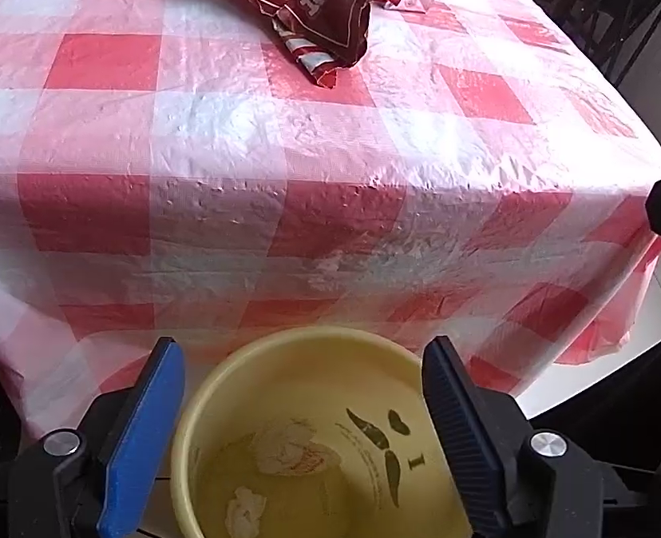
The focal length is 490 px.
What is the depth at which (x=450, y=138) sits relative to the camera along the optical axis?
24.5 cm

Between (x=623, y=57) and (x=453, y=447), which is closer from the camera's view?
(x=453, y=447)

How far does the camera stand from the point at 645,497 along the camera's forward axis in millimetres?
68

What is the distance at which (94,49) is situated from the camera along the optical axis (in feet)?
0.70

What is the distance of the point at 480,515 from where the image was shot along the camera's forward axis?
0.08 meters

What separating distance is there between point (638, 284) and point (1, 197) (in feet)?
1.51

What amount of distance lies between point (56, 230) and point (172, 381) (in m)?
0.12

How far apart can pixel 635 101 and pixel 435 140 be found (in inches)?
57.74

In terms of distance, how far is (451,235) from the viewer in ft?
0.84

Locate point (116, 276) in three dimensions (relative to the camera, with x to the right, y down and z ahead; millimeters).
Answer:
(-108, 6, 235)

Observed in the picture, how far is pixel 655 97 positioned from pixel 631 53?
0.16m

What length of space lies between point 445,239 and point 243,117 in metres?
0.12

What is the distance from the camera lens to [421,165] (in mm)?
224

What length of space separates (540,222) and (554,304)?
0.14 metres

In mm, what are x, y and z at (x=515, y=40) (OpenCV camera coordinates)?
(154, -182, 352)

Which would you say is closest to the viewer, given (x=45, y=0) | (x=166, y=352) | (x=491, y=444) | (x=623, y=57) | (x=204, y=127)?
(x=491, y=444)

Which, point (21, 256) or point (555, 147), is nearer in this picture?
point (21, 256)

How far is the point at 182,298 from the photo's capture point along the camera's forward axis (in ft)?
0.87

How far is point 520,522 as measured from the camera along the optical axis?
2.66 inches

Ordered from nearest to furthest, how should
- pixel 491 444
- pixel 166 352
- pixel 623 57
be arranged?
pixel 491 444 → pixel 166 352 → pixel 623 57

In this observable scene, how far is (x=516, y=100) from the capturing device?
0.29m

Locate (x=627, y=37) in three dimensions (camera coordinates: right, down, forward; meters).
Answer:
(0.871, -0.635, 1.112)
